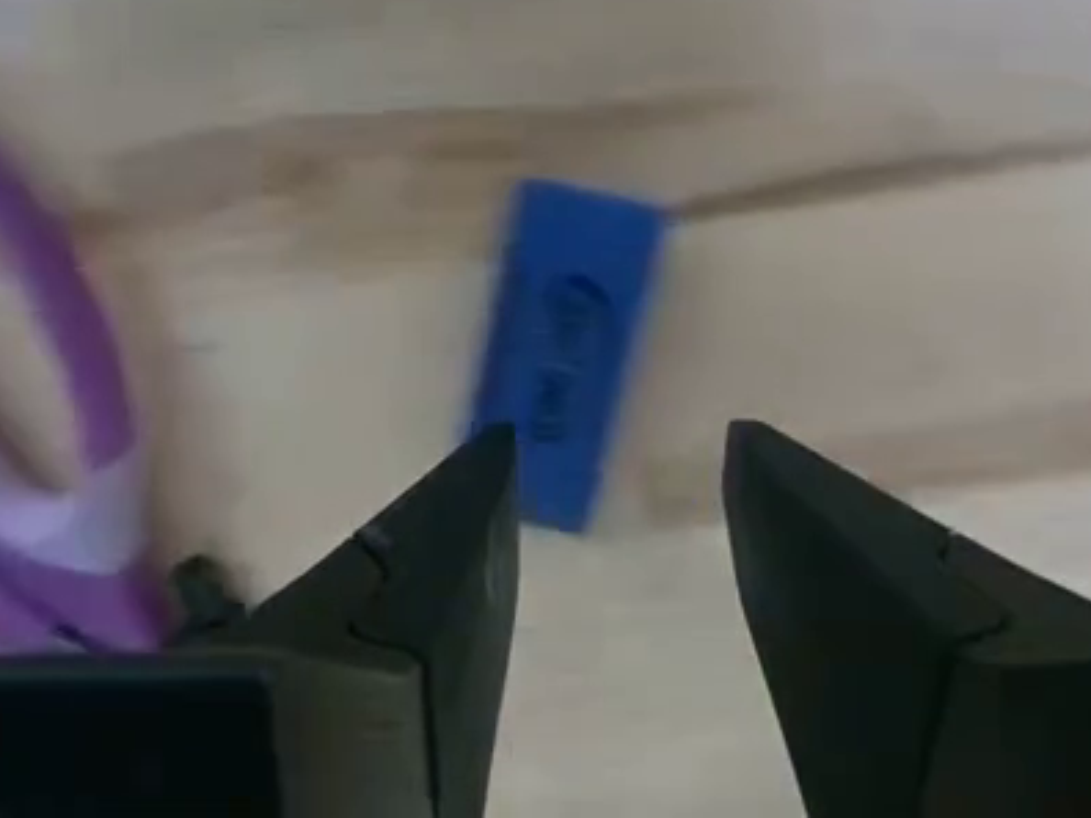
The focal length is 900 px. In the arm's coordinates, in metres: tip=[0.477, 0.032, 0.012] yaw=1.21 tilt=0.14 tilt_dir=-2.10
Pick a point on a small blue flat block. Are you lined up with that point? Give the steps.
Small blue flat block: pixel (571, 351)
Where the gripper would land: (649, 406)
Offset right in the picture ≈ -0.011 m
Offset up in the picture ≈ 0.009 m
Picture right, in the arm's axes = (cos(yaw), sin(yaw)) = (cos(1.21), sin(1.21)) = (0.353, 0.936)
Picture up, in the arm's axes = (-sin(yaw), cos(yaw)) = (-0.936, 0.353)
Move = offset right * picture right + offset up * picture up = -0.011 * (0.353, 0.936) + 0.009 * (-0.936, 0.353) = (-0.012, -0.007) m
New position = tip + move = (0.477, 0.032) + (-0.012, -0.007) = (0.465, 0.025) m
Distance to move = sqrt((-0.012)^2 + (-0.007)^2) = 0.014 m
Lined up (within 0.02 m)? 0.014 < 0.02, so yes
